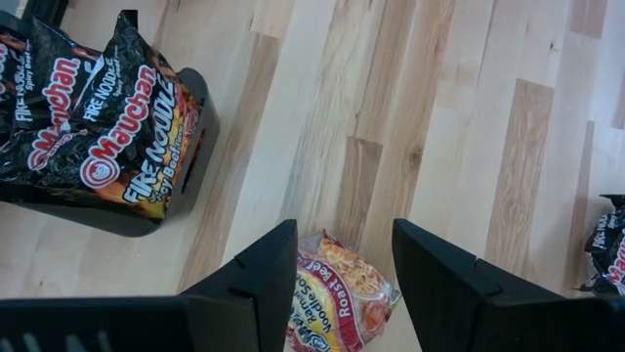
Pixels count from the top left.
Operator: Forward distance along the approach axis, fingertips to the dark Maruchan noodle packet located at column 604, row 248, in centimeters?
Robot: 17.3 centimetres.
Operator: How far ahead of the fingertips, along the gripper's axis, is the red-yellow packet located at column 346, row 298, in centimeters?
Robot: 12.9 centimetres.
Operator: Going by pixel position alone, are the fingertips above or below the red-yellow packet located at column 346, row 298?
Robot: Above.
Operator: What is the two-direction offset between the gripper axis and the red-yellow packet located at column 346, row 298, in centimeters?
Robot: 1.6 centimetres to the right / 13.8 centimetres down.
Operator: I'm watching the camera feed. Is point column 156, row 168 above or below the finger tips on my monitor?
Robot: Above.
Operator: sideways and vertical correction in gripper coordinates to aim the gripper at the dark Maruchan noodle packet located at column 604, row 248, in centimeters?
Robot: 27.5 centimetres to the right / 11.5 centimetres down.
